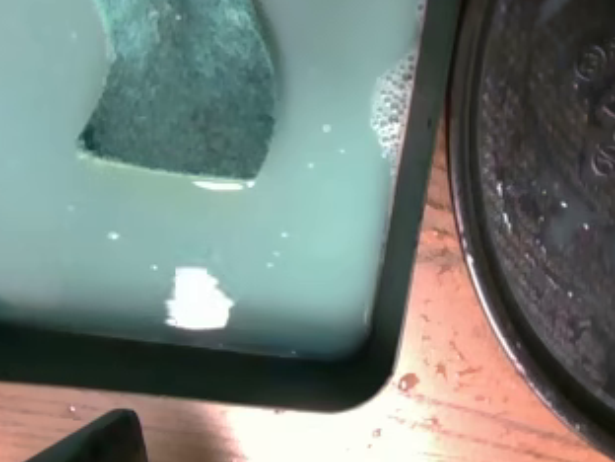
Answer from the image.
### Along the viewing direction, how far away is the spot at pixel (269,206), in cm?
Estimated at 25.9 centimeters.

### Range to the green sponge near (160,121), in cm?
Maybe 22.8 centimeters.

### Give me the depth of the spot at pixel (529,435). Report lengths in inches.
Looks like 11.5 inches.

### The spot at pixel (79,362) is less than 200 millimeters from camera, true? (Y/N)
N

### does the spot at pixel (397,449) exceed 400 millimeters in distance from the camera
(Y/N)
N

